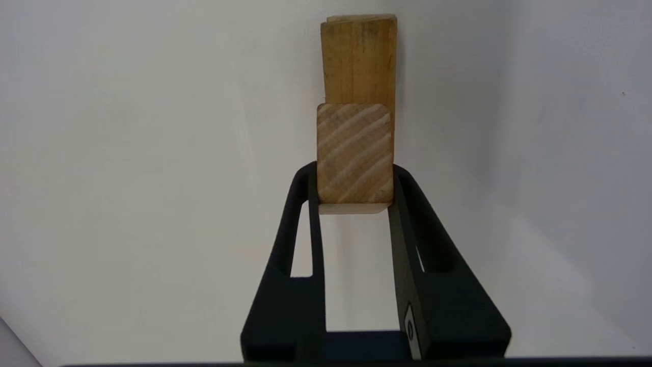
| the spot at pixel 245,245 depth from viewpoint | 24.1 centimetres |
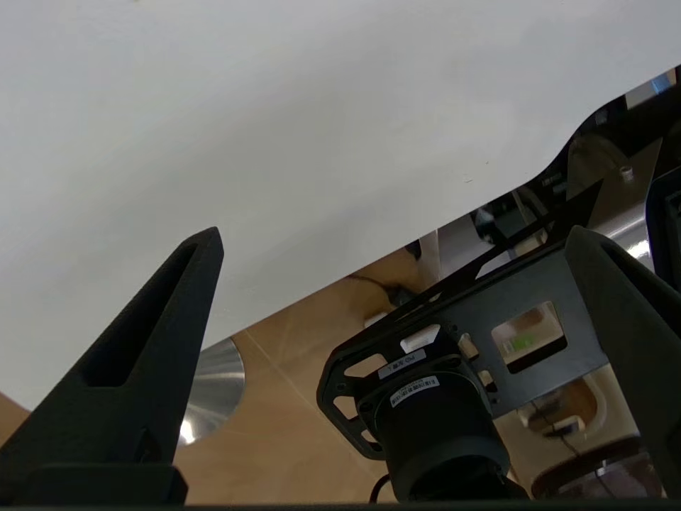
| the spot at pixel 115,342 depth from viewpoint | 8.6 centimetres |
